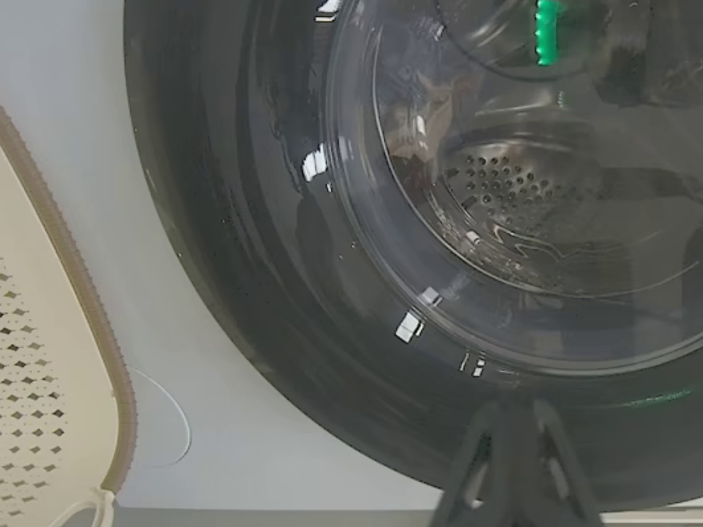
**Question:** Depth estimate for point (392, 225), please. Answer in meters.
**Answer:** 0.44m.

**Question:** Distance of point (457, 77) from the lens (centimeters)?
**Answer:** 41cm.

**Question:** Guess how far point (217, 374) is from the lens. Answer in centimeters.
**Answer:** 54cm.

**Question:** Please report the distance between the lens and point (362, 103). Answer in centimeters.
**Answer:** 42cm.

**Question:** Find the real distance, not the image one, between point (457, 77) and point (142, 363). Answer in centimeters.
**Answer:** 33cm.

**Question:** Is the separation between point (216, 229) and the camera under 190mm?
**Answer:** No.

